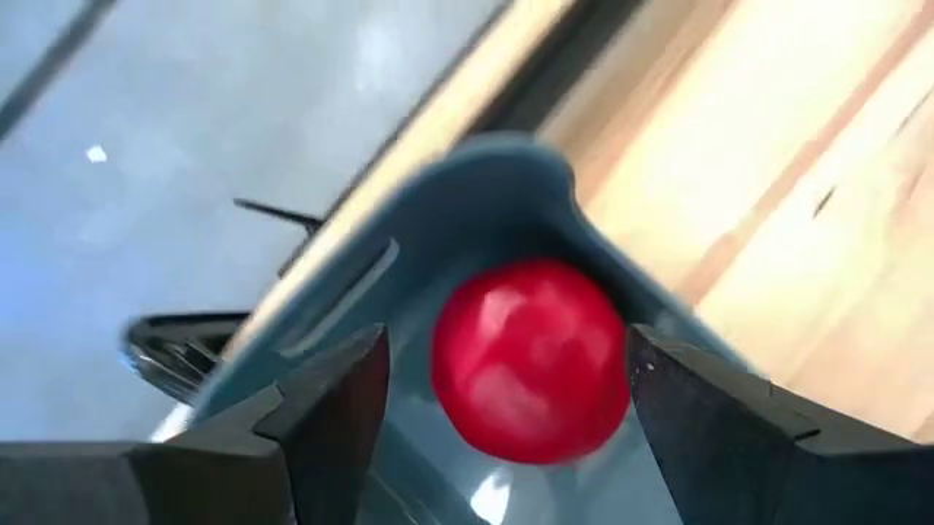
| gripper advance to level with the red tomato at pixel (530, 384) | 0.017 m |
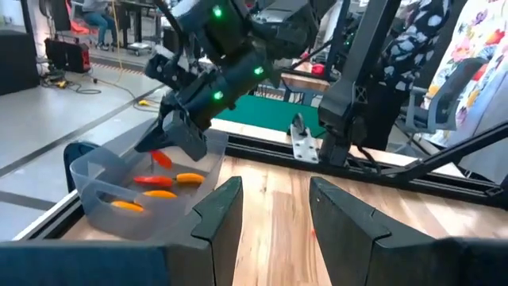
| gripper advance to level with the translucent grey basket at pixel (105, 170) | 0.219 m |
